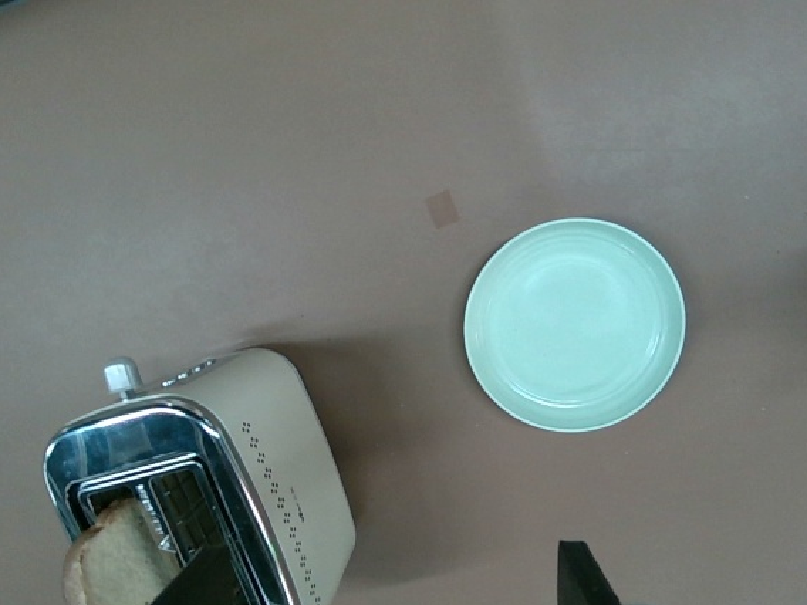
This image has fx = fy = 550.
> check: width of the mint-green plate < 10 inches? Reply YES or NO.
YES
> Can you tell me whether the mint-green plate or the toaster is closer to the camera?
toaster
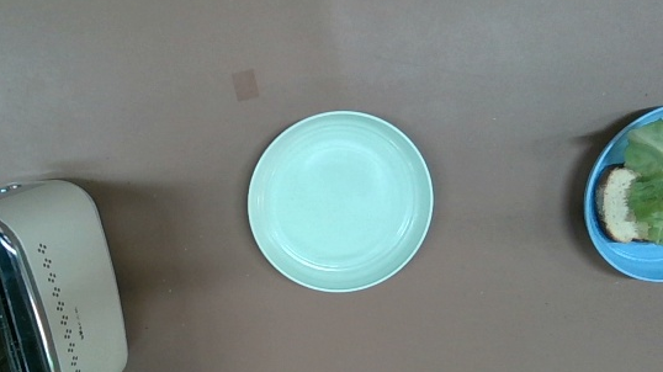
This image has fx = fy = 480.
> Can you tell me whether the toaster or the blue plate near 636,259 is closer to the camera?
toaster
